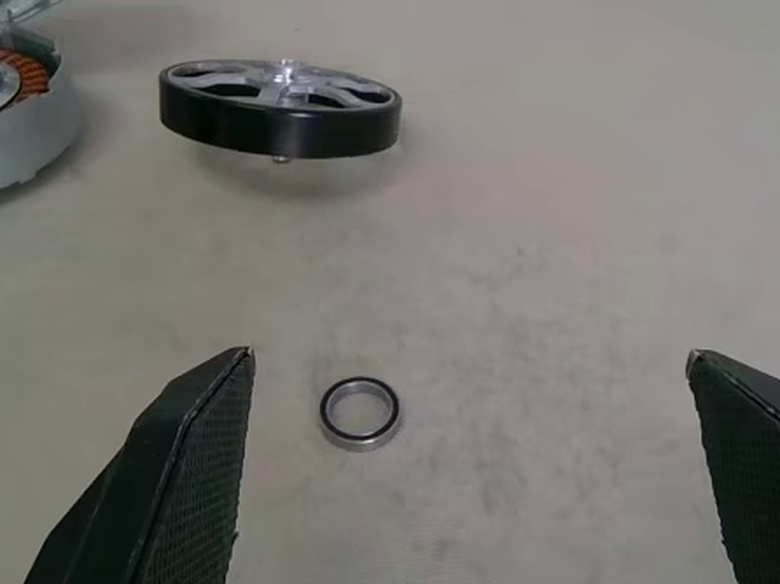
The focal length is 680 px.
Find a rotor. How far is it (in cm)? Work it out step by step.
Position in the image: (280, 107)
Endpoints: (160, 111), (399, 111)
Apparent size = 399 - 160 = 239 px
Actual size ≈ 7.5 cm
Distance from the camera = focal length × actual size / apparent size = 680 × 7.5 / 239 = 21.3 cm
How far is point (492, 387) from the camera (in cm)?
16.2
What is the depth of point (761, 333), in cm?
17.4
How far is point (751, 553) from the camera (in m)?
0.08
